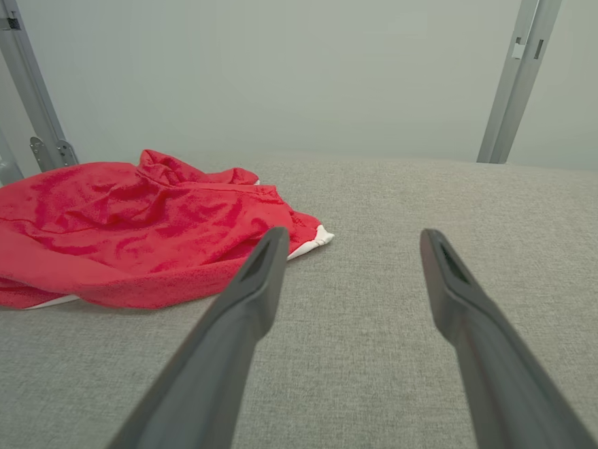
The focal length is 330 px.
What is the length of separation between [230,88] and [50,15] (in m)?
0.367

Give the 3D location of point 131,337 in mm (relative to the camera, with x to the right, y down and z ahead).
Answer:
(-103, 70, 218)

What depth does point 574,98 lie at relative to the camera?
61.3 cm

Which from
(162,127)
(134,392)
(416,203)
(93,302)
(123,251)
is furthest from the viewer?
(162,127)

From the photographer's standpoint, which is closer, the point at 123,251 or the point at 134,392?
the point at 134,392

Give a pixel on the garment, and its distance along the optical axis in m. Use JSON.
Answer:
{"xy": [109, 233], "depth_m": 0.295}

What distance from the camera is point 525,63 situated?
59.7 centimetres

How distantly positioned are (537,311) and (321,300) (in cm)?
15.0

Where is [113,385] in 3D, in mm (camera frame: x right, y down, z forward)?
(-102, 90, 195)

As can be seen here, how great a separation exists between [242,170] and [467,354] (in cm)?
30.8

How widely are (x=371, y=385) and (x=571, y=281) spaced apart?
0.179m

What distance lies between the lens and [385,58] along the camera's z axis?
633 millimetres

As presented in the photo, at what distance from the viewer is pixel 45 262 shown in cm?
23.8

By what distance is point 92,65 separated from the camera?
2.386 ft

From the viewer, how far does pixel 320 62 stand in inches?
25.81

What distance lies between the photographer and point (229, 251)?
257 mm

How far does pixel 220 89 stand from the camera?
717mm

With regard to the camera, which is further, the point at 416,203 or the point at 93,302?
the point at 416,203
